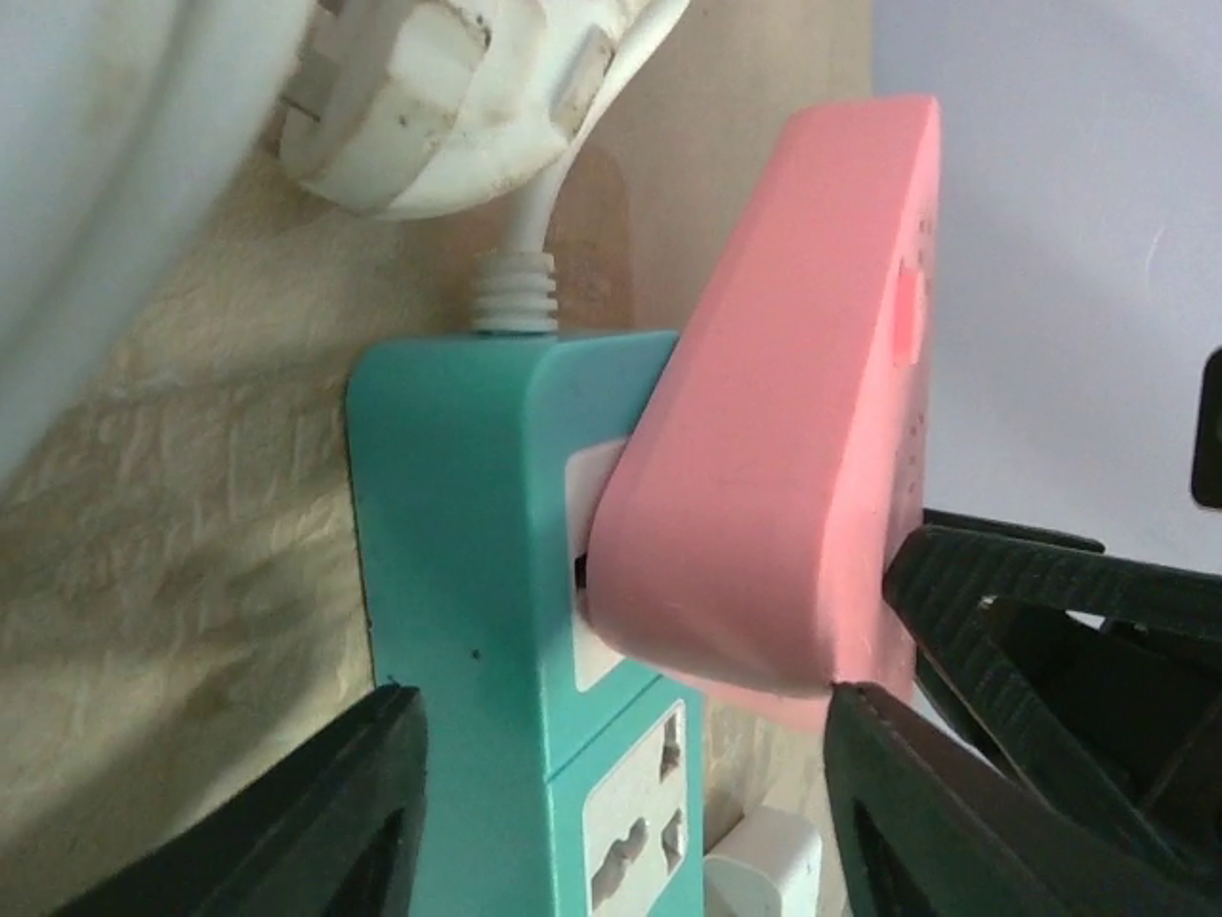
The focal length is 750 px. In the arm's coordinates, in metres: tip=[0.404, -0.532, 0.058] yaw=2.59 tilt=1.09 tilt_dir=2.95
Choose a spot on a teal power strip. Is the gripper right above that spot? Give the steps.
Teal power strip: pixel (485, 440)
Spot straight below the gripper: (579, 713)
Gap right in the image ~ -0.011 m
Gap up in the image ~ 0.038 m
Image right, in the arm's axes = (cos(yaw), sin(yaw)) = (cos(2.59), sin(2.59)) = (-0.852, 0.524)
Image up, in the arm's axes = (-sin(yaw), cos(yaw)) = (-0.524, -0.852)
Move = gap right * image right + gap up * image up = -0.011 * (-0.852, 0.524) + 0.038 * (-0.524, -0.852) = (-0.011, -0.038) m
New position = tip + move = (0.404, -0.532) + (-0.011, -0.038) = (0.393, -0.570) m
Distance to move = sqrt((-0.011)**2 + (-0.038)**2) = 0.040 m
Lined up (within 0.02 m)? 0.040 >= 0.02, so no
